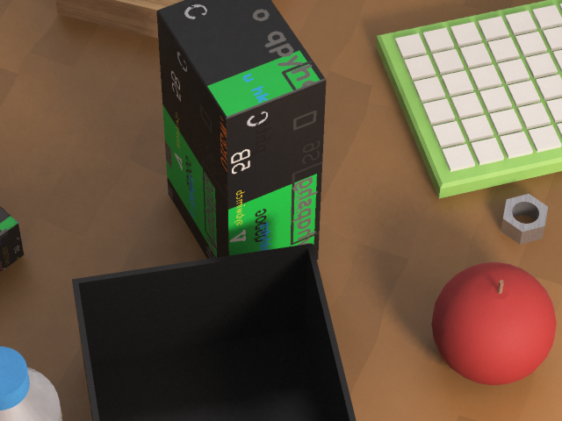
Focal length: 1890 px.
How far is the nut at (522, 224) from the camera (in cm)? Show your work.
Actual size ~ 3.2 cm
Endpoints: (519, 244), (529, 194)
Size in pixels = sqrt((529 - 519)**2 + (244 - 194)**2) = 51 px
Distance from the camera = focal length * actual size / size in pixels = 1890 * 3.2 / 51 = 118.6 cm
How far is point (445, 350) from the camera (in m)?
1.067
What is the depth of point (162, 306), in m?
1.065
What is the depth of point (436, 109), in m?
1.194
